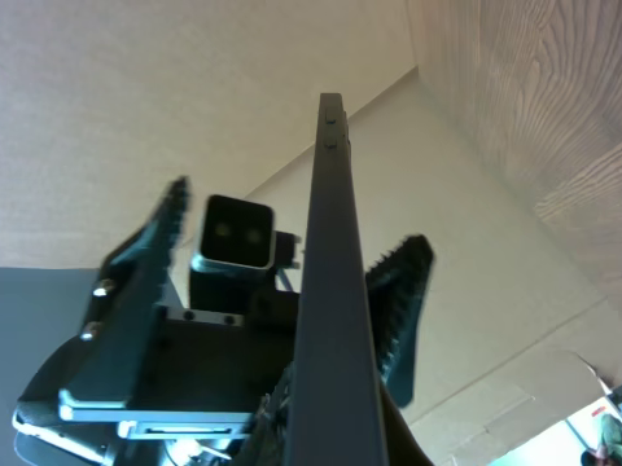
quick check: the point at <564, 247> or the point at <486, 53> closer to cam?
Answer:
The point at <486, 53>.
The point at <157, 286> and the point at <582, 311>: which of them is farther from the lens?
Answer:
The point at <582, 311>.
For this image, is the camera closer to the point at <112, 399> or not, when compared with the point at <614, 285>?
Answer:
Yes.
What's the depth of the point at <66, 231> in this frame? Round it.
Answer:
0.72 m.
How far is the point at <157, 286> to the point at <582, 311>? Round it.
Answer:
0.87 m.
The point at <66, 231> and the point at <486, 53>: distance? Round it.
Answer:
0.70 m.
